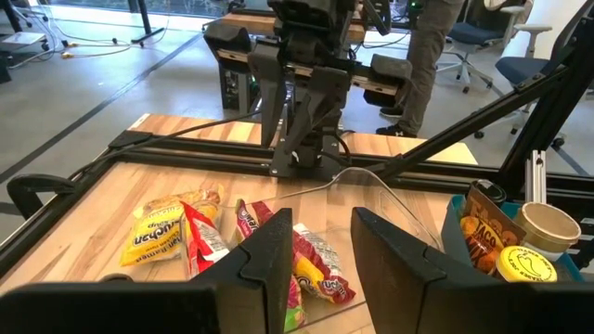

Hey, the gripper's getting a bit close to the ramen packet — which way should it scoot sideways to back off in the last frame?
right

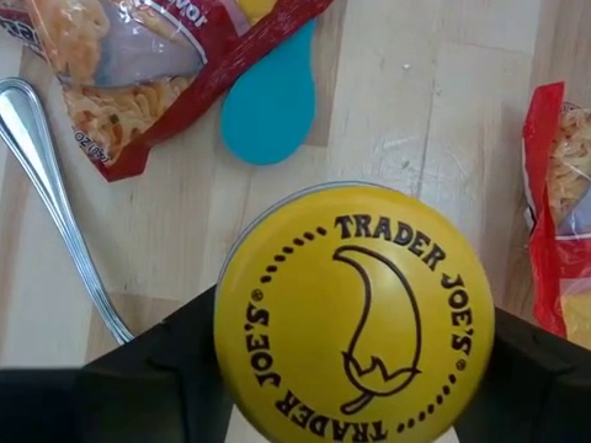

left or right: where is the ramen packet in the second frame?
left

